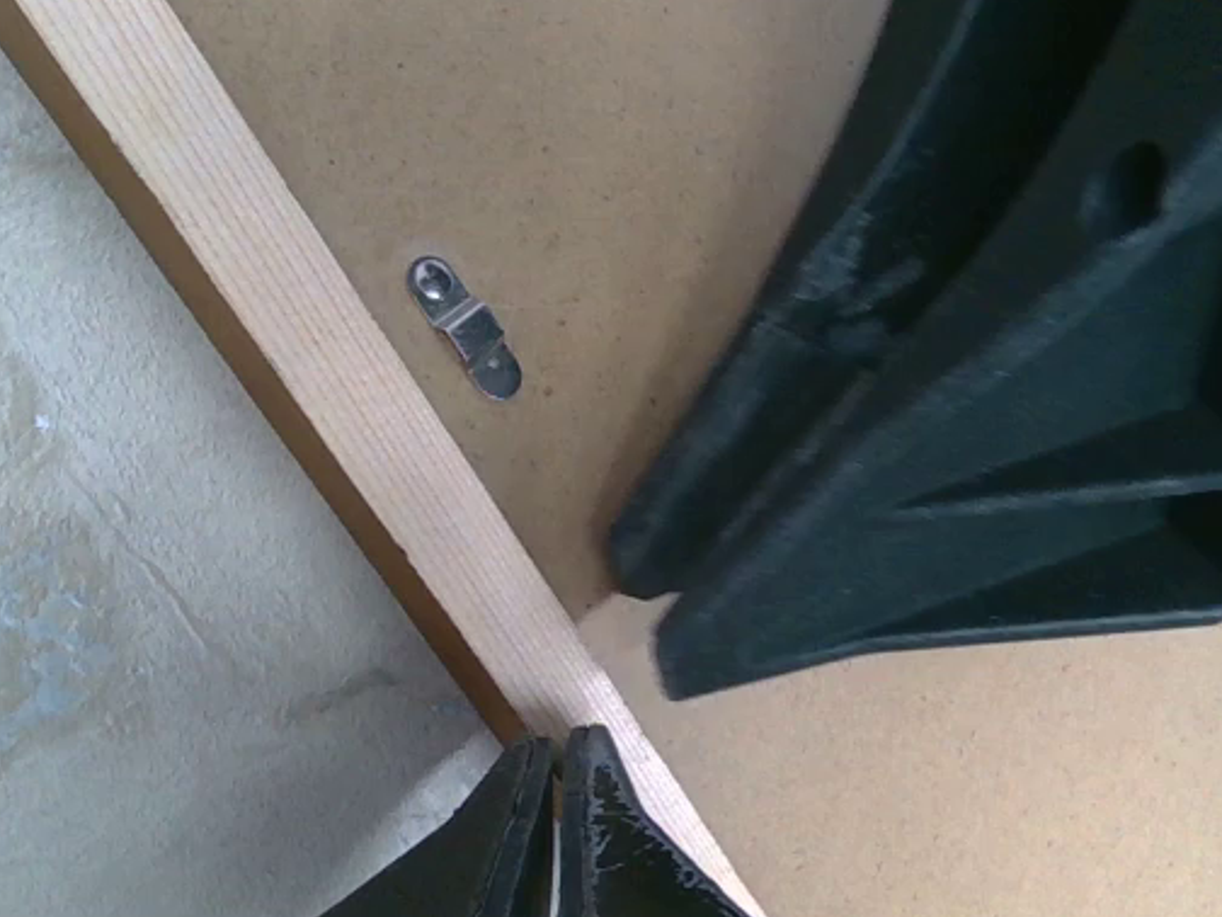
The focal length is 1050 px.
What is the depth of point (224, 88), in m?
0.132
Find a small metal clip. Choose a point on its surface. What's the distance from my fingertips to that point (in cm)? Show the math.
Where the fingertips would meet: pixel (562, 752), depth ≈ 14.8 cm
Small metal clip: pixel (454, 311), depth ≈ 14.9 cm
Forward = object depth - fingertip depth = 14.9 - 14.8 = 0.1 cm
Right of the fingertips ≈ -1.5 cm
Down from the fingertips ≈ -6.3 cm
Distance = √(forward² + right² + down²) = √(0.1² + (-1.5)² + (-6.3)²) = 6.5 cm
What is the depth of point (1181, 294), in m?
0.115
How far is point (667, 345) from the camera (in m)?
0.168
